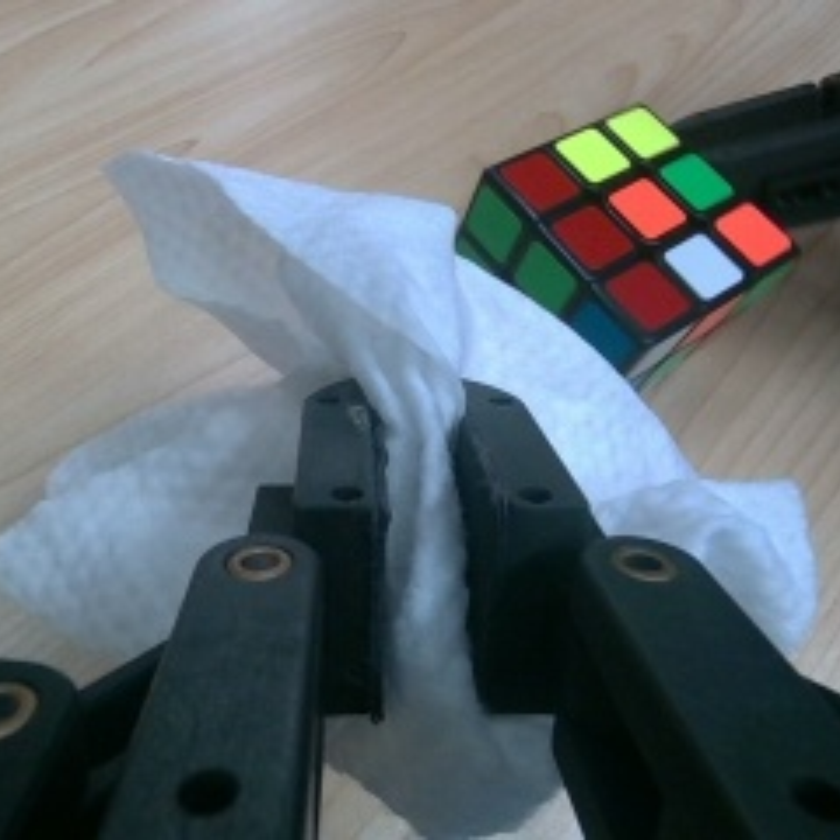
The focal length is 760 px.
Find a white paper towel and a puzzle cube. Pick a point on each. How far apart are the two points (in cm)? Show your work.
White paper towel: pixel (316, 267), depth: about 10.2 cm
Puzzle cube: pixel (610, 225), depth: about 16.9 cm
Gap across the image: about 6.8 cm
Depth gap = 16.9 - 10.2 = 6.7 cm
Total distance = sqrt(gap across the image^2 + depth gap^2) = sqrt(6.8^2 + 6.7^2) = 9.5 cm
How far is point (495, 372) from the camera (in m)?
0.121
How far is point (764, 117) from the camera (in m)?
0.206
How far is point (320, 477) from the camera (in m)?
0.084
